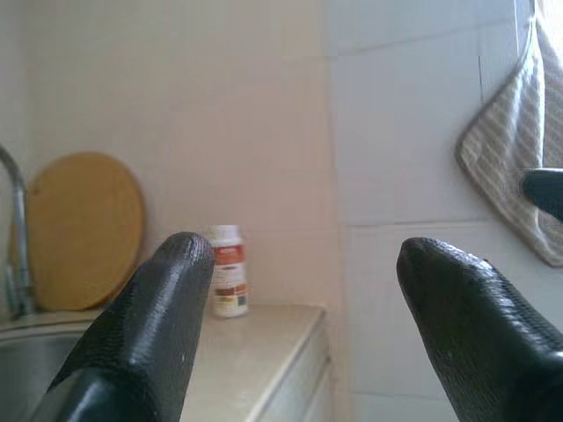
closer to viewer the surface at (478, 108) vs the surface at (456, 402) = the surface at (456, 402)
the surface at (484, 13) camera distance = 48 cm
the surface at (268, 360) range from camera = 37 cm
